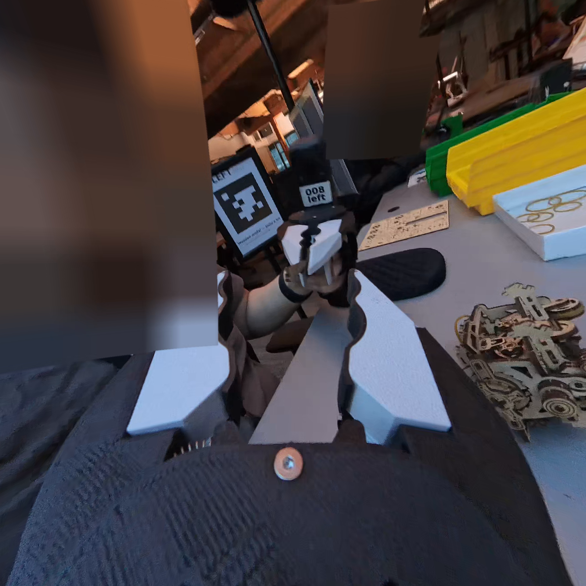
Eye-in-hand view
[INFO] estimated depth of the punched wooden sheet located at (x=409, y=225): 21.8 inches
[INFO] nearest pick (pixel (x=427, y=253), the green bin located at (x=441, y=170)): Pixel (x=427, y=253)
[INFO] depth at pixel (x=299, y=403): 11.0 inches
[INFO] farthest of pixel (x=422, y=188) and pixel (x=505, y=409): Pixel (x=422, y=188)
[INFO] pixel (x=449, y=167) depth: 22.3 inches
[INFO] depth of pixel (x=274, y=35): 146.6 inches
[INFO] depth of pixel (x=525, y=92): 47.7 inches
